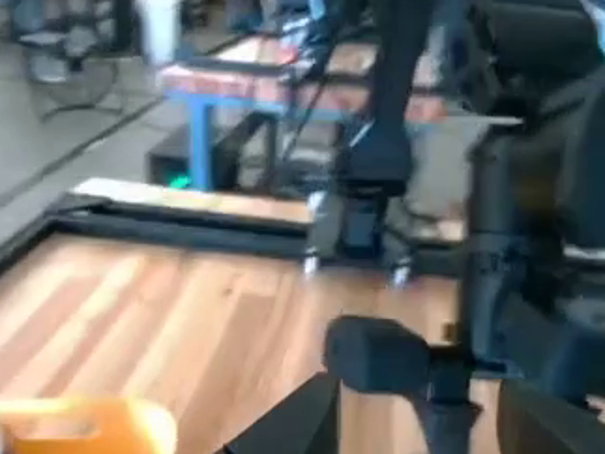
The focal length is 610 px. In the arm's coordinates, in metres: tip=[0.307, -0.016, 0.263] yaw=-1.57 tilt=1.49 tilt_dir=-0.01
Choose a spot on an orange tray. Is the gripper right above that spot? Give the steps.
Orange tray: at (96, 445)
Going straight down, the gripper lands: below the image
Error right in the image ≈ -0.161 m
Error up in the image ≈ 0.204 m
Image right, in the arm's axes = (cos(yaw), sin(yaw)) = (cos(-1.57), sin(-1.57)) = (0.001, -1.000)
Image up, in the arm's axes = (-sin(yaw), cos(yaw)) = (1.000, 0.001)
Move = error right × image right + error up × image up = -0.161 × (0.001, -1.000) + 0.204 × (1.000, 0.001) = (0.204, 0.161) m
Goal = tip + move = (0.307, -0.016) + (0.204, 0.161) = (0.511, 0.145) m
Distance to move = √(0.204² + 0.161²) = 0.260 m
Lined up (within 0.02 m)? 0.260 ≥ 0.02, so no
